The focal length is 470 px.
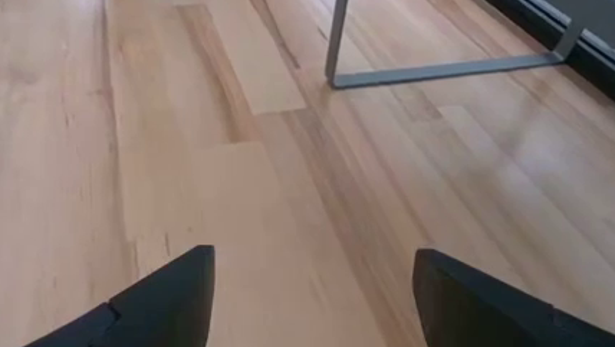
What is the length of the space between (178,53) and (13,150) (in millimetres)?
148

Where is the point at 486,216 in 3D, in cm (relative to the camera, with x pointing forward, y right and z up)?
(28.5, 10.7, -2.6)

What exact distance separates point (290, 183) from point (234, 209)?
0.040 metres

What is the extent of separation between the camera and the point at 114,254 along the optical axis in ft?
0.774

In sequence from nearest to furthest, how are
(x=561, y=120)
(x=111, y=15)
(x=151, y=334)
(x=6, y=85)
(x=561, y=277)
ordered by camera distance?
(x=151, y=334) → (x=561, y=277) → (x=6, y=85) → (x=561, y=120) → (x=111, y=15)

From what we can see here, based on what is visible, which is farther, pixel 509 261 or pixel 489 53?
pixel 489 53

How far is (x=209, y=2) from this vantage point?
1.457ft

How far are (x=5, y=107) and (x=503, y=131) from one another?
1.157 feet

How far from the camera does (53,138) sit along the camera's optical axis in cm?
29.0

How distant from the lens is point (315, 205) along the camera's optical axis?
275mm

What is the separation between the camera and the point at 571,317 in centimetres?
7.3

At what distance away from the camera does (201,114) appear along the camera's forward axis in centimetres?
32.4

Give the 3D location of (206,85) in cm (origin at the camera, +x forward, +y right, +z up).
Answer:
(34.8, -7.7, 6.6)

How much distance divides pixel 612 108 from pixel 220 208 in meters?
0.325

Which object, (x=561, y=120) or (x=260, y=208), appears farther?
(x=561, y=120)

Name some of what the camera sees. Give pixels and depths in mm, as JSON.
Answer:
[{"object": "stand", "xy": [441, 71], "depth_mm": 396}]

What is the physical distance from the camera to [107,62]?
35.6 centimetres

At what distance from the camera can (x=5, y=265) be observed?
223 mm
